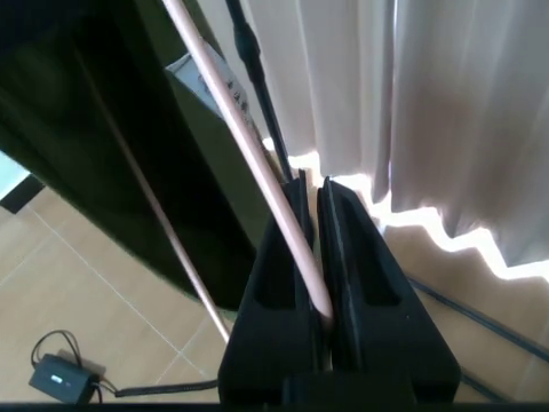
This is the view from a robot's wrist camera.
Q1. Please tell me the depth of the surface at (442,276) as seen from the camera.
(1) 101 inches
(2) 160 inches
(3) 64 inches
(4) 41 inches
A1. (4) 41 inches

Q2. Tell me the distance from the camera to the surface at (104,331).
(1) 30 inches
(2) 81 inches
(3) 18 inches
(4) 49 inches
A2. (4) 49 inches

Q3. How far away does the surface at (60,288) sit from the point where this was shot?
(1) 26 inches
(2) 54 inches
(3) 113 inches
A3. (2) 54 inches

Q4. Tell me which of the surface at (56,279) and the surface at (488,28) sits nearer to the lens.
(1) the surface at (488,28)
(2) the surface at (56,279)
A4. (1) the surface at (488,28)

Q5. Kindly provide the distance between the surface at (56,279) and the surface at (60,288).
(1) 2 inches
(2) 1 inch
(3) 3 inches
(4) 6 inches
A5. (1) 2 inches

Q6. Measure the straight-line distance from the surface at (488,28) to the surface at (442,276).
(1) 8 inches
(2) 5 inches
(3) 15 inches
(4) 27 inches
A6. (4) 27 inches

